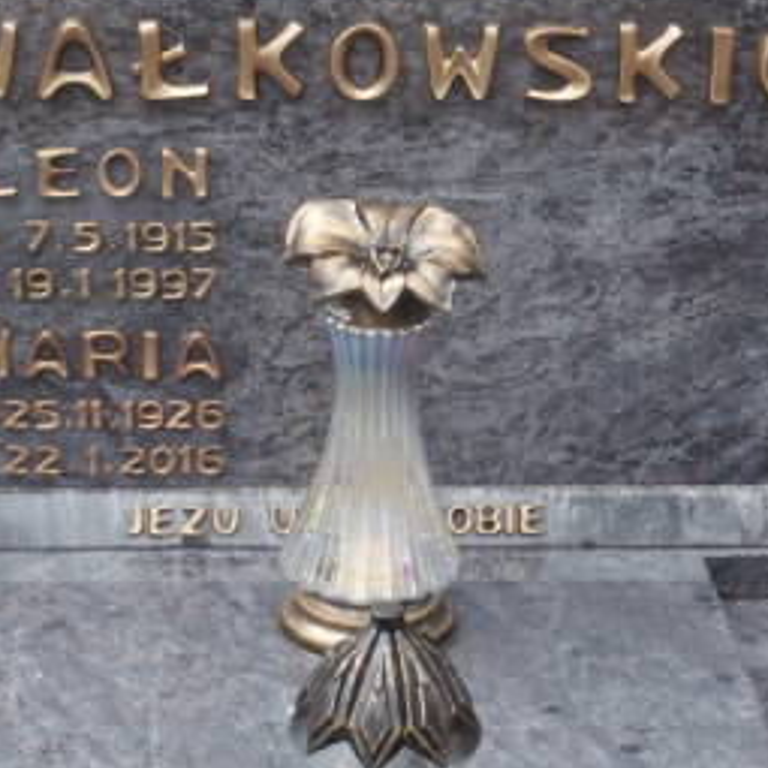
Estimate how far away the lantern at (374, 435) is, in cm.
169.0
